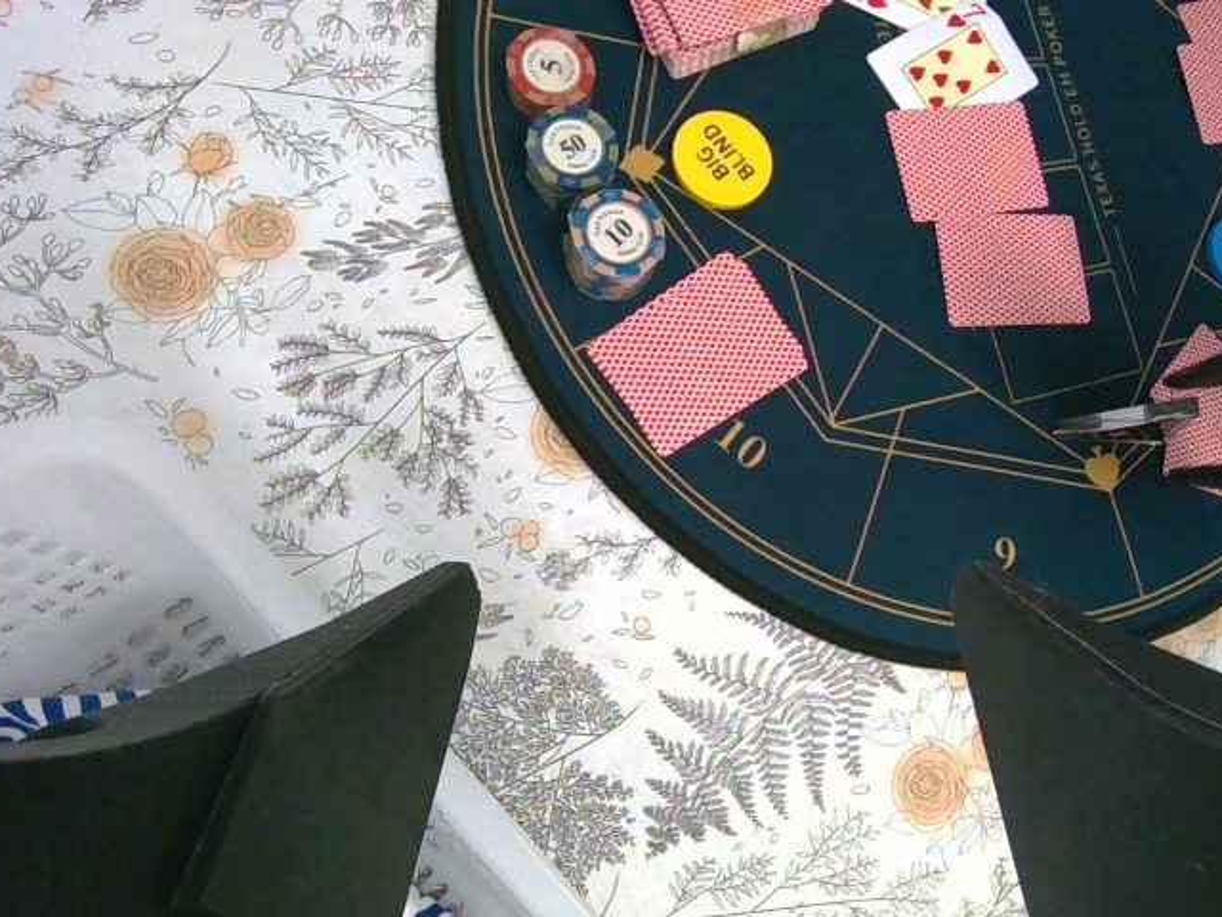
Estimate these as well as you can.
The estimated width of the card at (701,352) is 8.6 centimeters.
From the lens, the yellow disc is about 40.5 centimeters away.
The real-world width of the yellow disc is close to 5.0 centimeters.
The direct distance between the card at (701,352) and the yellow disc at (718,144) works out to 10.6 centimeters.
